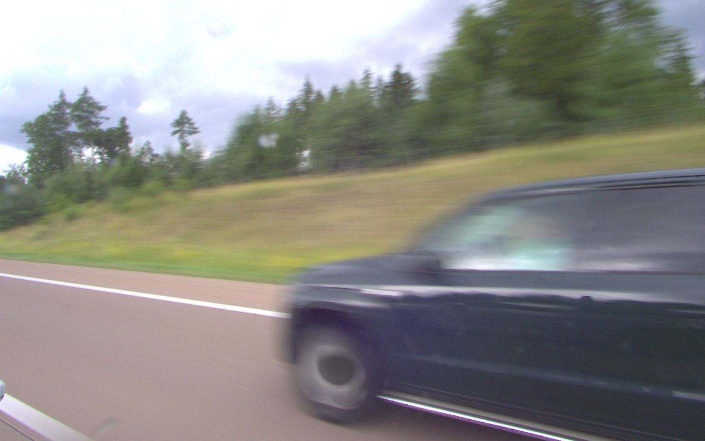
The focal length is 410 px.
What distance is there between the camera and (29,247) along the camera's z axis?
26887 millimetres

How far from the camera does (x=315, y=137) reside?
34.3 m

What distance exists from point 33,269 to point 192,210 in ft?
37.6

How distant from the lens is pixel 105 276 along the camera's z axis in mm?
13136

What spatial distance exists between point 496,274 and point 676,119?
88.9 ft

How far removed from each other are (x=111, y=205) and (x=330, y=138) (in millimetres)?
17411

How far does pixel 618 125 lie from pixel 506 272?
88.5 ft

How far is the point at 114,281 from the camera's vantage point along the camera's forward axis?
38.6 ft

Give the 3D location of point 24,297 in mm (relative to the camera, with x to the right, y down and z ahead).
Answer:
(-7118, 1612, 9154)

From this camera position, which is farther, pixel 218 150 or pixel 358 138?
pixel 218 150

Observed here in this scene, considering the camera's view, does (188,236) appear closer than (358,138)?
Yes

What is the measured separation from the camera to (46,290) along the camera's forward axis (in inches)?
402

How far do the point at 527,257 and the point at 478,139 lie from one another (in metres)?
26.2

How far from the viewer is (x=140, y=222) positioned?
27.7m

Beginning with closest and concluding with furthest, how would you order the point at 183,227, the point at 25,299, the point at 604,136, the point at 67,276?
the point at 25,299 < the point at 67,276 < the point at 604,136 < the point at 183,227

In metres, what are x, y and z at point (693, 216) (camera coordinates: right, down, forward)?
(1.95, -0.02, 2.27)

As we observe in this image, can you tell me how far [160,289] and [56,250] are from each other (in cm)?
1891

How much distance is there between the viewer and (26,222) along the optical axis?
3828 cm

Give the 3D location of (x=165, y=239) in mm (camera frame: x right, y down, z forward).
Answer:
(-10238, 998, 22828)

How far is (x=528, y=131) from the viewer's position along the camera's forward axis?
26003mm

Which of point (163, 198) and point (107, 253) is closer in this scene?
point (107, 253)

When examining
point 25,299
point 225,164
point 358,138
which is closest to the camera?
point 25,299

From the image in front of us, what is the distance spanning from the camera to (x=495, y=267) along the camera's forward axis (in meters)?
2.63
